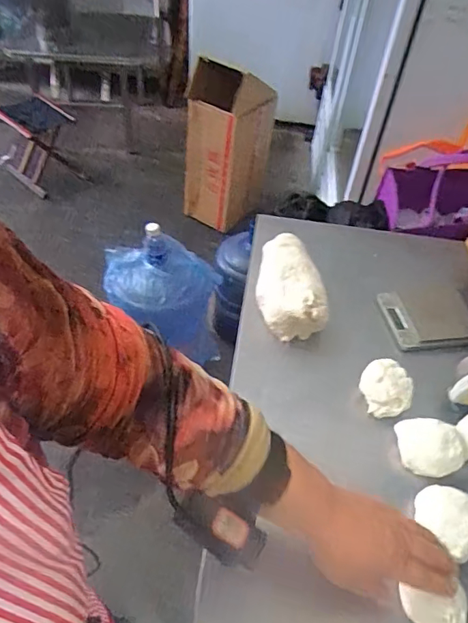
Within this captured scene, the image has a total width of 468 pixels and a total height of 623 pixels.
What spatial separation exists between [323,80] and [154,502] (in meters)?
2.06

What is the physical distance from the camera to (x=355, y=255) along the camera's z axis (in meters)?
0.83

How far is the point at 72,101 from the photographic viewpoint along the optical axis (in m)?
2.30

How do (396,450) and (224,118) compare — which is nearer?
(396,450)

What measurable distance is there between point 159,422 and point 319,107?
2.36m

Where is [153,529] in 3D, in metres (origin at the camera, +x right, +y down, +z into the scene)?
(-0.207, 0.563, 1.241)

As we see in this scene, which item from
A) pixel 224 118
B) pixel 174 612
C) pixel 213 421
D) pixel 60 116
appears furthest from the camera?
pixel 60 116

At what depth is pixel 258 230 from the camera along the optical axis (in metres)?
0.86

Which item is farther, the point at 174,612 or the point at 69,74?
the point at 69,74

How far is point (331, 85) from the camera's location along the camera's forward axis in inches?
91.30

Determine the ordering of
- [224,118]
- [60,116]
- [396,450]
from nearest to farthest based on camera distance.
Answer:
[396,450]
[224,118]
[60,116]

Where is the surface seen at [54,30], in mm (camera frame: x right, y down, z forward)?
(-800, -1257, 2147)

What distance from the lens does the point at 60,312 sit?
274 millimetres

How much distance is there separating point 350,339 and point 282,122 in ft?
7.69

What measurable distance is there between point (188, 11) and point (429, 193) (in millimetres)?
1852

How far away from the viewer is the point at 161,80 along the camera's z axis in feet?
8.44

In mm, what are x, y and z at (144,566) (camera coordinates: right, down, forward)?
(-225, 646, 1216)

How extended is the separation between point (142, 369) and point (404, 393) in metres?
0.37

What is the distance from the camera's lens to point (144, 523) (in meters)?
1.25

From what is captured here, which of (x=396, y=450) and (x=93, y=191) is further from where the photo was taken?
(x=93, y=191)

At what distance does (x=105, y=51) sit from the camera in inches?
83.15

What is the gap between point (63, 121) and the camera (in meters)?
2.13

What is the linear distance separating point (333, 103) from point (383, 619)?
2.29 meters
